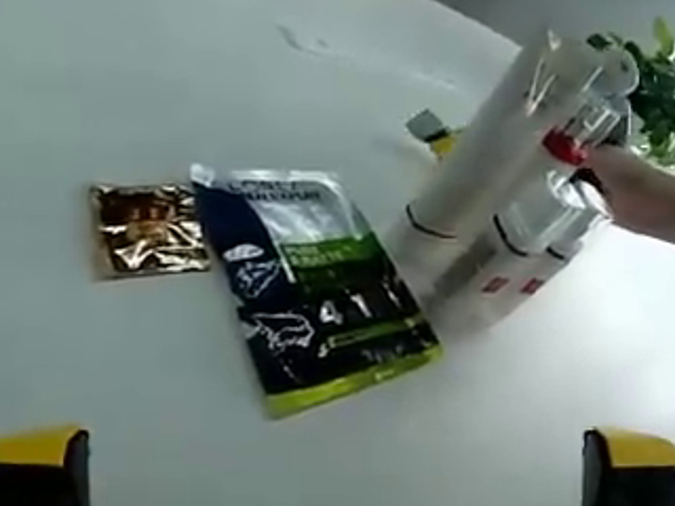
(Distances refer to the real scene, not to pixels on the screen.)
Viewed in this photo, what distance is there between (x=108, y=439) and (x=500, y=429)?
22.0 centimetres

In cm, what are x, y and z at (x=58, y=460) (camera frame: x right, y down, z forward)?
(-6.3, 4.8, 7.8)

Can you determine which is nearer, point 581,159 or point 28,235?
point 28,235

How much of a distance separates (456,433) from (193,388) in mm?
147

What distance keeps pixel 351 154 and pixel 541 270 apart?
0.184 meters

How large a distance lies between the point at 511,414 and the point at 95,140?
1.055 ft

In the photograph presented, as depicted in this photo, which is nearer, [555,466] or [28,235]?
[28,235]

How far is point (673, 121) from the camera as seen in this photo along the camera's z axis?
2.601 feet

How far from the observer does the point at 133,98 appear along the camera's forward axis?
0.289 meters

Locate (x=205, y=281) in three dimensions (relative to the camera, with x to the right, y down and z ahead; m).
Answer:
(-0.069, 0.015, 0.226)

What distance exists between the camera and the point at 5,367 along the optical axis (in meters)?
0.149

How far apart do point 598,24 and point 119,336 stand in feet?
9.726

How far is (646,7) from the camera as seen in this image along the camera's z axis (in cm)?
185.1

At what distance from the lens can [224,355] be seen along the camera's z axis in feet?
0.676

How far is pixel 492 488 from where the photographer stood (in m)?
0.220

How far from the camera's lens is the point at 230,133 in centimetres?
31.3

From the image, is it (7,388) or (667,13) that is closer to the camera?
(7,388)

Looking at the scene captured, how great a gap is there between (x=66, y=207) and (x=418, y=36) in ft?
2.286

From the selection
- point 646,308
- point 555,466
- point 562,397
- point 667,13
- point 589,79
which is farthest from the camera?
point 667,13

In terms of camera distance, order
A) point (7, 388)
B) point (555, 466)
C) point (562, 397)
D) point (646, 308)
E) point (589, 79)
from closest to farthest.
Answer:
point (7, 388), point (589, 79), point (555, 466), point (562, 397), point (646, 308)

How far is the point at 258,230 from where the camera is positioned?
0.854 feet

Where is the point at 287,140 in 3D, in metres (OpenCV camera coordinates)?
(-0.039, -0.088, 0.338)

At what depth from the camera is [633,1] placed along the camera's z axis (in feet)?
6.247
